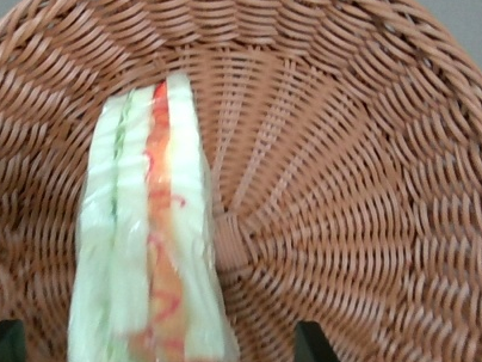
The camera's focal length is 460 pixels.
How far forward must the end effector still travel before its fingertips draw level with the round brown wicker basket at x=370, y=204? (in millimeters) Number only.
95
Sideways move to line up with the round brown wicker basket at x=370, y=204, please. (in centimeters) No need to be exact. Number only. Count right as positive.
11
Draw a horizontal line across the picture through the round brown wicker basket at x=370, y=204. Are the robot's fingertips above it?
no
